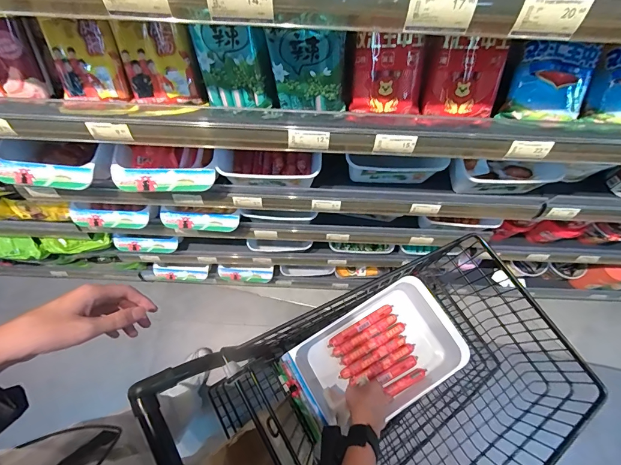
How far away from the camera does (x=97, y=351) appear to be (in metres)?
1.56

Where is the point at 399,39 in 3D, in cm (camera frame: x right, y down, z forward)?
(12.1, -26.2, 46.1)

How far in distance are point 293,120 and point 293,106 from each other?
0.03 meters

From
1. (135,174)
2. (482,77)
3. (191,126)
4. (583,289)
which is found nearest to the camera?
(482,77)

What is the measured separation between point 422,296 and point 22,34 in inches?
33.00

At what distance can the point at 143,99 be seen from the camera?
52.0 centimetres

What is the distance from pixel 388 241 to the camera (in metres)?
1.02

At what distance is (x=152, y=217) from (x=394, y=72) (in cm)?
77.1

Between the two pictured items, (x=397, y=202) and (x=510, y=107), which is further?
(x=397, y=202)

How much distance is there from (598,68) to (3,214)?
1.49 metres

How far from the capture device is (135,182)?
70.9 centimetres

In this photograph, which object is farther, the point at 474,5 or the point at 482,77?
the point at 482,77

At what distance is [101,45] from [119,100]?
0.07m

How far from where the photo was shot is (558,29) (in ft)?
1.15

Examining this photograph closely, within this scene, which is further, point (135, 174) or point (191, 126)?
point (135, 174)

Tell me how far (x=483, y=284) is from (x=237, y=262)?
89.5 cm

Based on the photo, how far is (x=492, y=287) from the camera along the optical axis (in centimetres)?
119.7

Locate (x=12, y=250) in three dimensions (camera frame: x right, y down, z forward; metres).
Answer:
(-1.059, 0.063, 1.203)

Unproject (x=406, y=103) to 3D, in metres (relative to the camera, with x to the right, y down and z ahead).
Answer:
(0.144, -0.193, 0.509)

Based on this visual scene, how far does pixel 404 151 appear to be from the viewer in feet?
1.85

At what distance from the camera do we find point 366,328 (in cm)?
76.9

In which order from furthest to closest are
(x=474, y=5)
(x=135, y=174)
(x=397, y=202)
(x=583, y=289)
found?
(x=583, y=289) → (x=397, y=202) → (x=135, y=174) → (x=474, y=5)

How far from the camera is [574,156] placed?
0.56 meters
